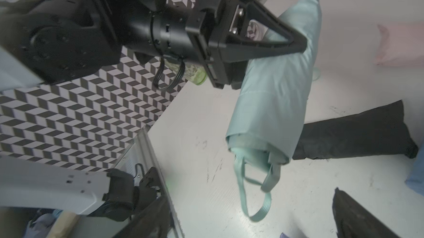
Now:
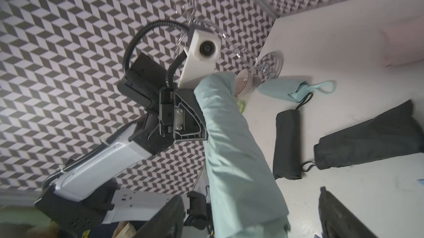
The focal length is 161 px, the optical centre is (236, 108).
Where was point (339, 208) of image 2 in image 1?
on the gripper
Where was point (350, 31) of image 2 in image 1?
[341, 24]
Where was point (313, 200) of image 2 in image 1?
[279, 192]
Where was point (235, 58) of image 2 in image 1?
hidden
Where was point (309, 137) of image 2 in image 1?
hidden
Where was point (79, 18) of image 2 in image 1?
out of view
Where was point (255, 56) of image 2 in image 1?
hidden
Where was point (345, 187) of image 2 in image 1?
[318, 181]
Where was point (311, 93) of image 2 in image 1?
hidden
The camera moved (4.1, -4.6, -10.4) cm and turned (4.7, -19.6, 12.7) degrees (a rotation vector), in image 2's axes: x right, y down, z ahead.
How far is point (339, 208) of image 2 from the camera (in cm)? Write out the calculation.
Same point in image 1: it moves with the camera, so can't triangulate
Depth ~ 7.2 cm
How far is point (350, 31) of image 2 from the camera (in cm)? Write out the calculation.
Same point in image 1: (341, 24)
Lens distortion: small, but non-square pixels can throw off triangulation
Depth ~ 42.1 cm
